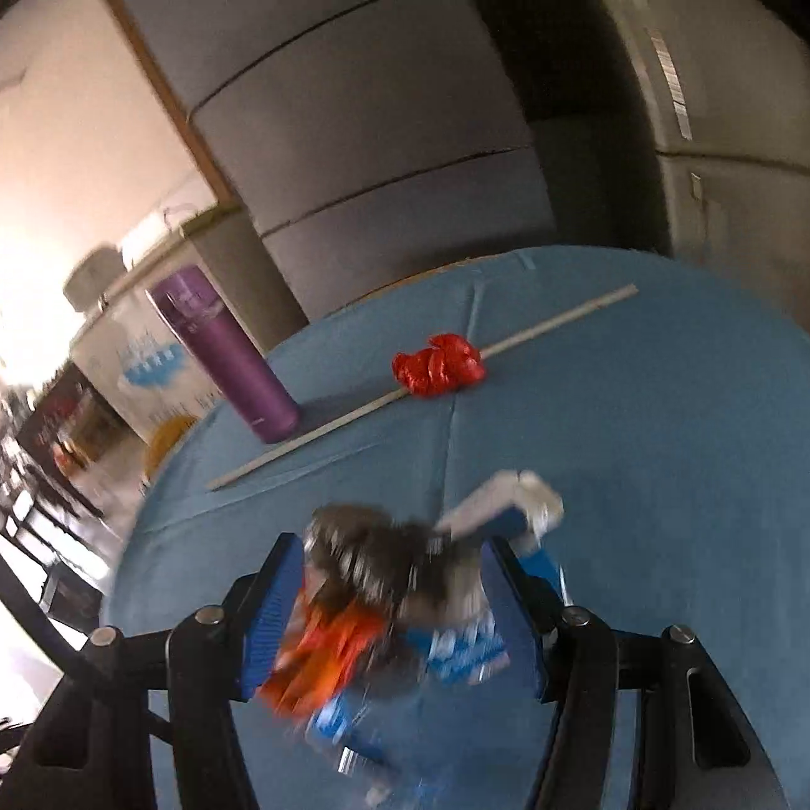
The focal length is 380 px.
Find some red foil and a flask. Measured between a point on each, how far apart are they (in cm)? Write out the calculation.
Red foil: at (438, 371), depth ≈ 40.7 cm
Flask: at (227, 362), depth ≈ 41.2 cm
Difference across the image ≈ 24.2 cm
Depth difference = 41.2 - 40.7 = 0.5 cm
Total distance = sqrt(difference across the image^2 + depth difference^2) = sqrt(24.2^2 + 0.5^2) = 24.2 cm
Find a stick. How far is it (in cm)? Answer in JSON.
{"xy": [320, 430], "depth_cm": 47.1}
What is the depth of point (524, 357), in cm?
42.0
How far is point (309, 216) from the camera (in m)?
0.65
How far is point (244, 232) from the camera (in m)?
1.01
